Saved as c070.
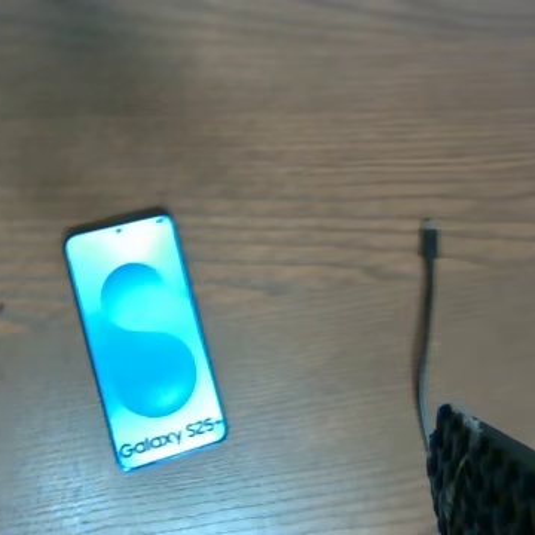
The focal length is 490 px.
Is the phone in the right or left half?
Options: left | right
left
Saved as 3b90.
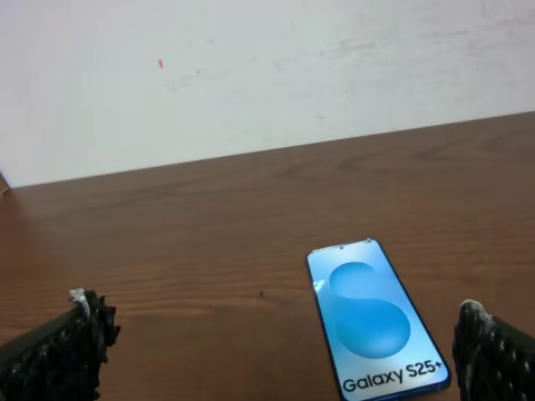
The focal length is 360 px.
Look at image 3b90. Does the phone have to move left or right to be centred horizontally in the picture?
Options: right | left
left
